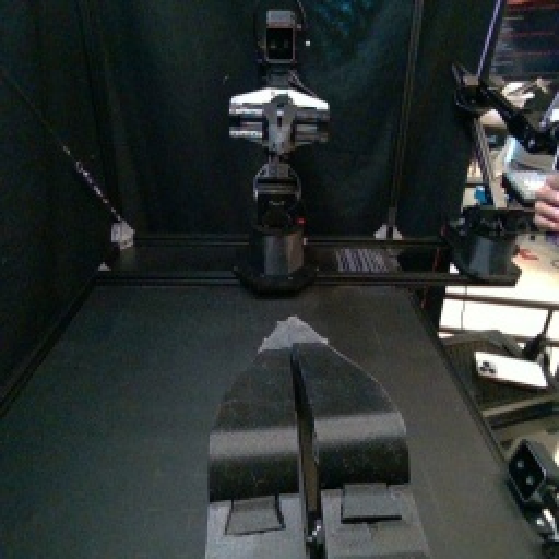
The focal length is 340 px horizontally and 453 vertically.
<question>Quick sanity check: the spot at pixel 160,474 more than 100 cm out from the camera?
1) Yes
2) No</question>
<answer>2)</answer>
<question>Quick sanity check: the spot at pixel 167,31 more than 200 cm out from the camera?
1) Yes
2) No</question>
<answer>2)</answer>
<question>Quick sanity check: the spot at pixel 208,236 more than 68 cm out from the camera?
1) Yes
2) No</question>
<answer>1)</answer>
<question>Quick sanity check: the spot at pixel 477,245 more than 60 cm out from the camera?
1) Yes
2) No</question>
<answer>1)</answer>
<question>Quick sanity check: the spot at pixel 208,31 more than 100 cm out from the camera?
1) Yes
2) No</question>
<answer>2)</answer>
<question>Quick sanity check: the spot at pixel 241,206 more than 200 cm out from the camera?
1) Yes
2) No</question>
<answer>2)</answer>
